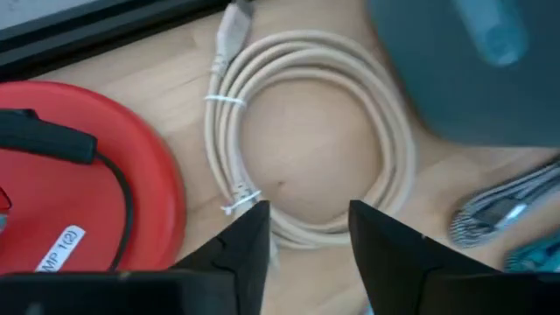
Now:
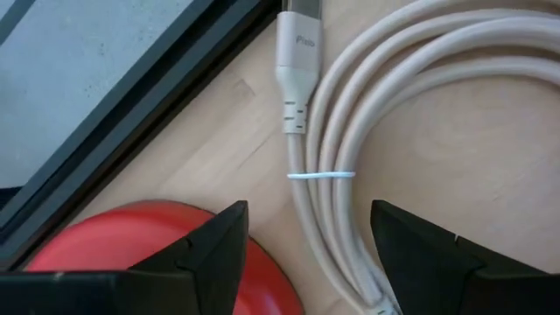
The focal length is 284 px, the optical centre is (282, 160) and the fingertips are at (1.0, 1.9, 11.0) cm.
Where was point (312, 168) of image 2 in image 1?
[222, 96]
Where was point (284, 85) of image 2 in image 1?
[220, 43]
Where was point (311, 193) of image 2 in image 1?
[216, 112]
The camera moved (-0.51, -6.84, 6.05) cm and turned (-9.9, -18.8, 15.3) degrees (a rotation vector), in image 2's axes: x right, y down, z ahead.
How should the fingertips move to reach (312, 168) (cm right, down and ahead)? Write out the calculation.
In image 1: (222, 96)
Lens distortion: small
With the camera's turn undone = (222, 96) rotated by (9.9, 18.8, -15.3) degrees = (293, 51)
Disparity in y = 51 - 168 = -117 px
Pixels from centre = 51 - 160 = -109 px
Depth = (focal length · move down - pixels from centre · move ahead) / disparity = (284 · (-6.84) - (-109) · 6.05) / (-117) = (-1942.56 - (-659.45)) / (-117) = -1283.11 / (-117) = 11.0 cm
Right of the camera = (x - centre x) · depth / focal length = (312 - 282) · 11.0 / 284 = 1.2 cm
Down from the camera = (y - centre y) · depth / focal length = (168 - 160) · 11.0 / 284 = 0.3 cm
Offset = (right, down, depth) - fingertips = (1.2, 0.3, 11.0) - (1.0, 1.9, 11.0) = (0.2, -1.6, 0.0) cm
Would the fingertips close on that exact spot? maybe
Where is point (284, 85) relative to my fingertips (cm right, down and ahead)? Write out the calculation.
In image 1: (220, 43)
Lens distortion: small
With the camera's turn undone = (220, 43) rotated by (9.9, 18.8, -15.3) degrees = (275, -4)
Disparity in y = -4 - 85 = -89 px
Pixels from centre = -4 - 160 = -164 px
Depth = (focal length · move down - pixels from centre · move ahead) / disparity = (284 · (-6.84) - (-164) · 6.05) / (-89) = (-1942.56 - (-992.2)) / (-89) = -950.36 / (-89) = 10.7 cm
Right of the camera = (x - centre x) · depth / focal length = (284 - 282) · 10.7 / 284 = 0.1 cm
Down from the camera = (y - centre y) · depth / focal length = (85 - 160) · 10.7 / 284 = -2.8 cm
Offset = (right, down, depth) - fingertips = (0.1, -2.8, 10.7) - (1.0, 1.9, 11.0) = (-0.9, -4.7, -0.3) cm
Would the fingertips close on that exact spot? no
